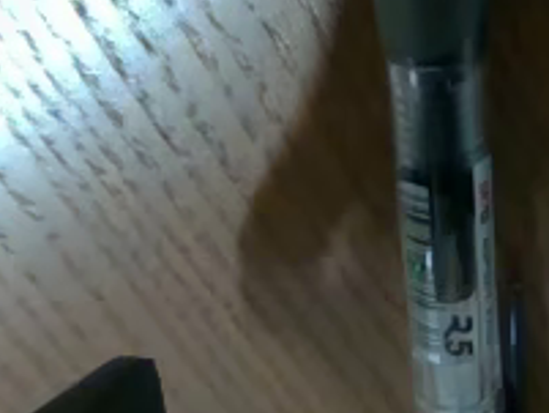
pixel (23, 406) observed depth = 13.4 cm
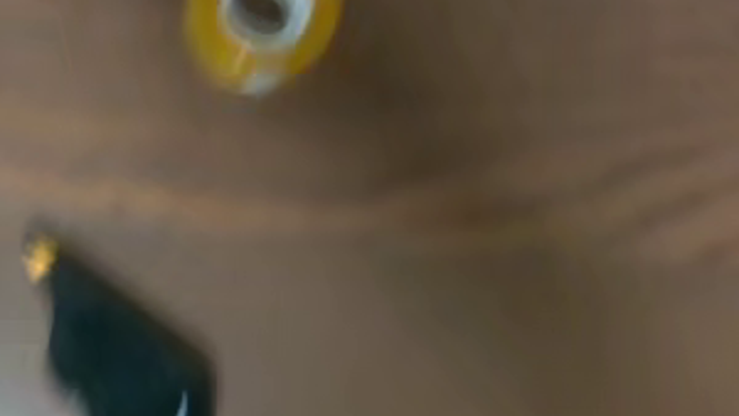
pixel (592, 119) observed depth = 36.1 cm
